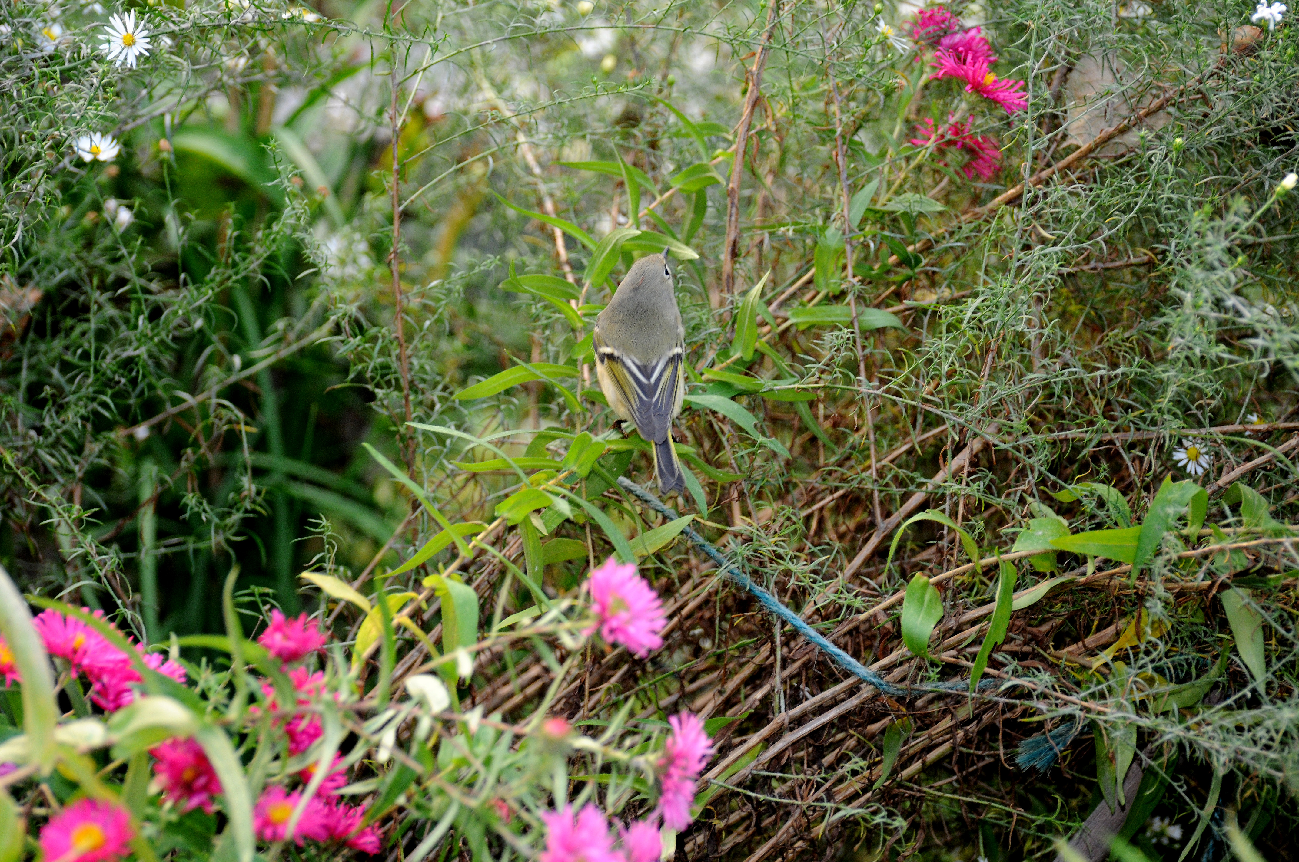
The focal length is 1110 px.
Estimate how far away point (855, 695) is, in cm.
46.8
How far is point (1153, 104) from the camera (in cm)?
52.1
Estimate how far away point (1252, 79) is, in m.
0.46
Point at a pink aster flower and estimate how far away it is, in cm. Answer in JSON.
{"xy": [682, 769], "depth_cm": 31.8}
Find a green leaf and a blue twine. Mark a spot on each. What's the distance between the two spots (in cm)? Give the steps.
Green leaf: at (997, 622), depth ≈ 41.8 cm
Blue twine: at (792, 617), depth ≈ 43.9 cm
Difference across the image ≈ 7.4 cm
Depth difference = 43.9 - 41.8 = 2.1 cm
Total distance = √(difference across the image² + depth difference²) = √(7.4² + 2.1²) = 7.7 cm
